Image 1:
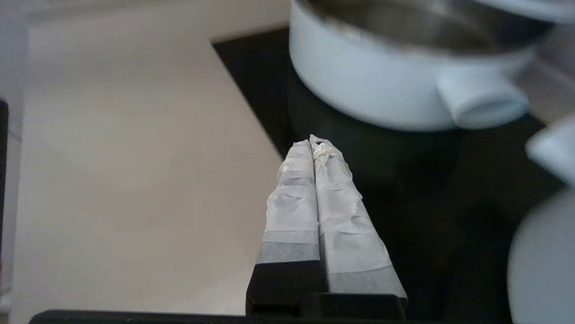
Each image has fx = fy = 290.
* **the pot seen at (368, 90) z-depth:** 32.1 cm.
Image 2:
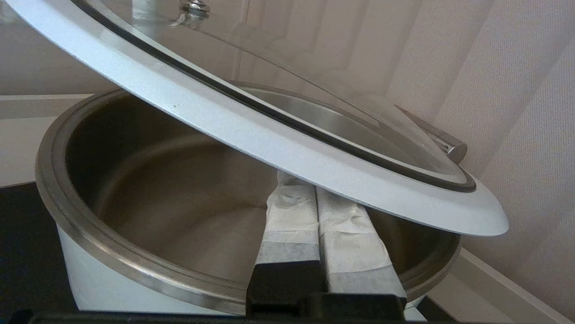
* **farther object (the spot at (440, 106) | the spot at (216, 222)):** The spot at (440, 106).
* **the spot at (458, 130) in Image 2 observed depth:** 33.7 cm.
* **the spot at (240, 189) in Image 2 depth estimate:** 31.7 cm.
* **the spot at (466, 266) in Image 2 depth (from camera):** 32.8 cm.
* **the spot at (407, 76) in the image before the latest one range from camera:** 29.6 cm.
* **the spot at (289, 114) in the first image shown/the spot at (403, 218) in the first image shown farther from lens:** The spot at (289, 114) in the first image shown.
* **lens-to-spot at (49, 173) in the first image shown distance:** 30.9 cm.
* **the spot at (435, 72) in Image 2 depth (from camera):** 34.8 cm.
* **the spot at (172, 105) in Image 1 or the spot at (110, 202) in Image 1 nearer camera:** The spot at (110, 202) in Image 1.
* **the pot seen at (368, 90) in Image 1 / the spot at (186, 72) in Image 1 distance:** 26.5 cm.
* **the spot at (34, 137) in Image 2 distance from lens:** 36.5 cm.
